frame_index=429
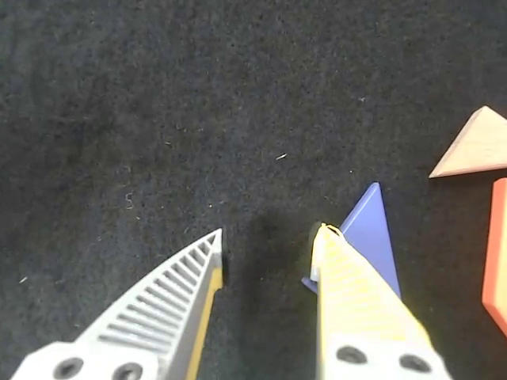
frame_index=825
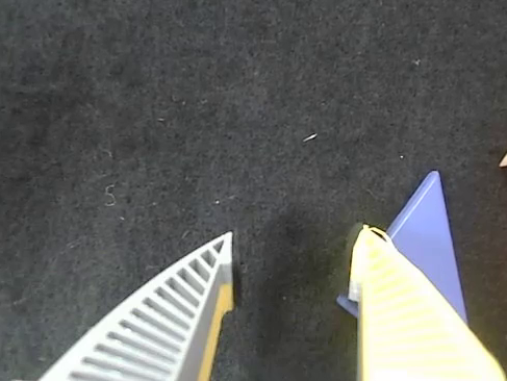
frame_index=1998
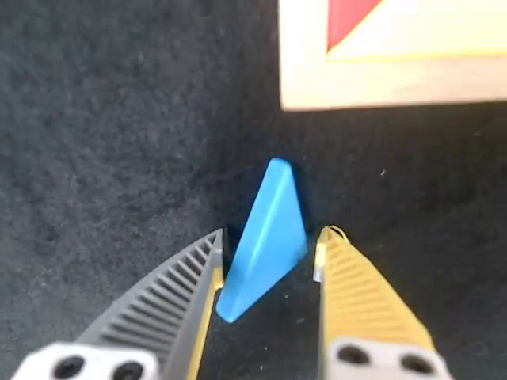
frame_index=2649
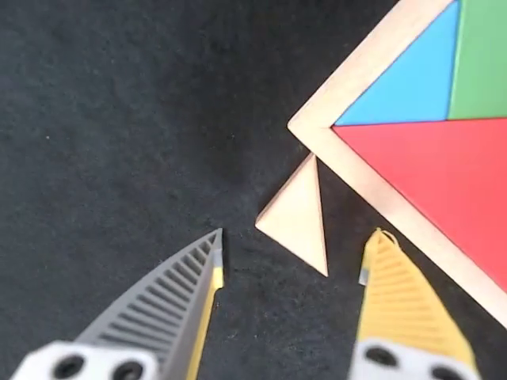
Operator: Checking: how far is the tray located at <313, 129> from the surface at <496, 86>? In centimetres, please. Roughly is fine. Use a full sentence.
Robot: The surface at <496, 86> lies at a distance from the tray located at <313, 129> of about 6 cm.
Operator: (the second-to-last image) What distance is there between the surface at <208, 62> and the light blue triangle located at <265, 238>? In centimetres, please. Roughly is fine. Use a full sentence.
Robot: Measured in 3D, the distance from the surface at <208, 62> to the light blue triangle located at <265, 238> is 5 cm.
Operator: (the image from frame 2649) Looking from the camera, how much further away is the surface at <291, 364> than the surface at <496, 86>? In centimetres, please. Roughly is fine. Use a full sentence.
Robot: Along the viewing axis, the surface at <291, 364> lies beyond the surface at <496, 86> by 5 cm.
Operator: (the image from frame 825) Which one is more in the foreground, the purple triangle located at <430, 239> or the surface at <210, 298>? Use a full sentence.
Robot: Of the purple triangle located at <430, 239> and the surface at <210, 298>, the camera is closer to the surface at <210, 298>.
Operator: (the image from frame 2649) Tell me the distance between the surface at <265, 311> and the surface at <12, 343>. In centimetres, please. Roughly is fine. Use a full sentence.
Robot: In the real scene, the surface at <265, 311> and the surface at <12, 343> are separated by 13 cm, point to point.
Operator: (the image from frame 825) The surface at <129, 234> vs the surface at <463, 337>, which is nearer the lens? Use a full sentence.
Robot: Comparing the surface at <129, 234> and the surface at <463, 337>, the smaller distance from the camera belongs to the surface at <463, 337>.
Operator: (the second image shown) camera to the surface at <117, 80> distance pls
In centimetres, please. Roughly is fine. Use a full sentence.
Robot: The distance from the camera to the surface at <117, 80> is 15 cm.
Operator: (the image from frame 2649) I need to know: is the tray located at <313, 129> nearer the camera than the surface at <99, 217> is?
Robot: yes
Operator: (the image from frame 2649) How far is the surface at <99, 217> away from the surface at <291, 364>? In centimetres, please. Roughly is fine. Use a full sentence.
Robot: The distance from the surface at <99, 217> to the surface at <291, 364> is 10 cm.
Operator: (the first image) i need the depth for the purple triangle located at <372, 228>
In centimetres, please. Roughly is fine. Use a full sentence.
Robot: The z-distance from the camera to the purple triangle located at <372, 228> is 14 cm.
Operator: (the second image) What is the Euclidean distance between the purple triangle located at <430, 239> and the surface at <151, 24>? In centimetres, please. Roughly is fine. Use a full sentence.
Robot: The distance of the purple triangle located at <430, 239> from the surface at <151, 24> is about 11 cm.
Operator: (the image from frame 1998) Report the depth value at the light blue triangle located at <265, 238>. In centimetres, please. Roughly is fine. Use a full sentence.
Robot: The distance between the camera and the light blue triangle located at <265, 238> comes out to 11 cm.
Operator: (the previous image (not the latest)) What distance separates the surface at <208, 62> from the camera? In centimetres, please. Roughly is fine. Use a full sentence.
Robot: Relative to the camera, the surface at <208, 62> sits at a depth of 9 cm.
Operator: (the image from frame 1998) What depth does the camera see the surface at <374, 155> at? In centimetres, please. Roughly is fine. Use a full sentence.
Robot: The camera is separated from the surface at <374, 155> by 11 cm.
